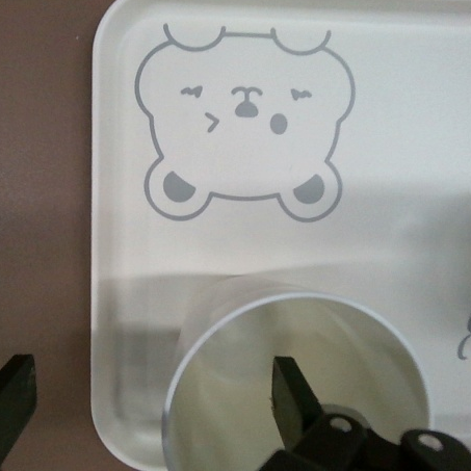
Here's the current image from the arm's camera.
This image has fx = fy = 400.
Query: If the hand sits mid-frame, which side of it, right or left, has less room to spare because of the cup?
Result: right
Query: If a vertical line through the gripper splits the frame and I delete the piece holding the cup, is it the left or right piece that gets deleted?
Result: right
